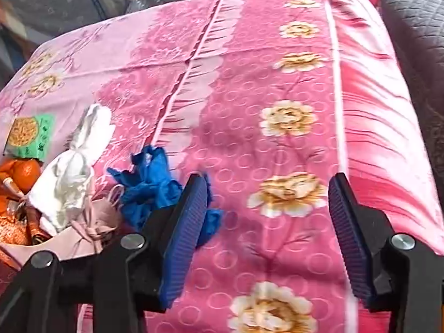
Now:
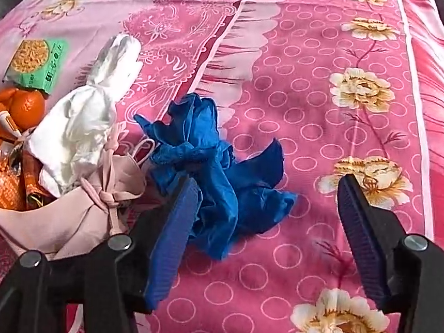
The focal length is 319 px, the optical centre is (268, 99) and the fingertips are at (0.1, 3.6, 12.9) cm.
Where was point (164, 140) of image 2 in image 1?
[129, 184]
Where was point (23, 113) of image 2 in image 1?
[23, 178]
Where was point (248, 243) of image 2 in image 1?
[196, 253]
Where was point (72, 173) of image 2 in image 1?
[64, 218]
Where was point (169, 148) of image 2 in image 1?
[131, 188]
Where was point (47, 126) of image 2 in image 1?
[41, 184]
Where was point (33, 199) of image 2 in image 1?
[37, 240]
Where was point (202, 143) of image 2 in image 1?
[154, 182]
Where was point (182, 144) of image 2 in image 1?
[139, 184]
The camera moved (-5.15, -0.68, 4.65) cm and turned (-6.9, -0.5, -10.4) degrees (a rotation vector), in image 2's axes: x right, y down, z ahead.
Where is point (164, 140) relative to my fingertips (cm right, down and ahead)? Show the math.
Same point in image 1: (129, 184)
Lens distortion: too large to triangulate
Depth: about 19.1 cm
Right of the camera: about -6.5 cm
Down from the camera: about 2.6 cm
Offset = (right, down, depth) - fingertips = (-6.5, 2.6, 19.1) - (0.1, 3.6, 12.9) = (-6.6, -1.0, 6.2) cm
If I closed now, would that point be between the fingertips? no
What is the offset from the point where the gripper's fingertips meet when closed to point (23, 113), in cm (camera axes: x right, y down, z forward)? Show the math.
Same point in image 1: (23, 178)
Lens distortion: too large to triangulate
Depth: about 21.4 cm
Right of the camera: about -21.1 cm
Down from the camera: about 1.2 cm
Offset = (right, down, depth) - fingertips = (-21.1, 1.2, 21.4) - (0.1, 3.6, 12.9) = (-21.2, -2.4, 8.5) cm
If I closed now, would that point be between the fingertips? no
